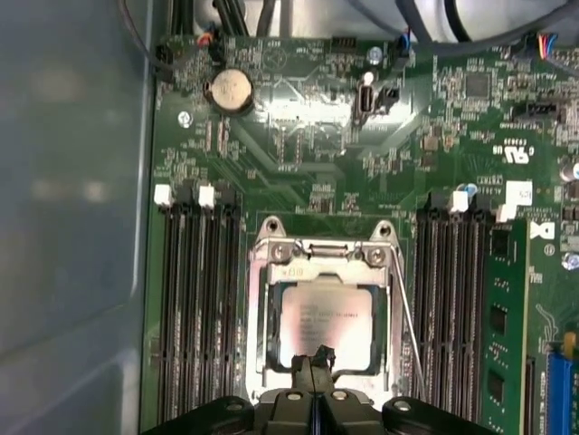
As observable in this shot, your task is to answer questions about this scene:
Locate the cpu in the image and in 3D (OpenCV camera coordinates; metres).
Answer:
(326, 319), at (0.018, 0.046, 0.171)

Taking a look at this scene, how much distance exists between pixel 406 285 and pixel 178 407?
12.9 centimetres

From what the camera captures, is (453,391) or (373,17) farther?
(373,17)

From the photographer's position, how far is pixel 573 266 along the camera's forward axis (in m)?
0.176

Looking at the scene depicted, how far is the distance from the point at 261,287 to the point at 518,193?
0.137 m

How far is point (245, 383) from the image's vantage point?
17.8 centimetres

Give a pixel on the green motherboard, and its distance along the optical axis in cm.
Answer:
[298,154], 18.1 cm

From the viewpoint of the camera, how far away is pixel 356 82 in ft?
0.595

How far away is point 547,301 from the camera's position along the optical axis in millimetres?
177

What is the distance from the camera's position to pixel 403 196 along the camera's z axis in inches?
7.08

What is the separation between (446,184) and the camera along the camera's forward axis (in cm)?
17.9

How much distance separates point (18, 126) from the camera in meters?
0.099

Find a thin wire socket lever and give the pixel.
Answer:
(407, 313)

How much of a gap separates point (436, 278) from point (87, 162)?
162mm

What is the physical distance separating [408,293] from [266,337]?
0.073 meters

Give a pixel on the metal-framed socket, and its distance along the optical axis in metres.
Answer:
(255, 317), 0.177 metres

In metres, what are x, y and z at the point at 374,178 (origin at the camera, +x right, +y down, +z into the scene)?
(0.043, -0.022, 0.180)

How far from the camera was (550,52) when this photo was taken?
0.180m

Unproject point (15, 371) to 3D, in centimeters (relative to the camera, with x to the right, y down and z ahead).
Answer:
(-7.8, 4.2, 10.1)
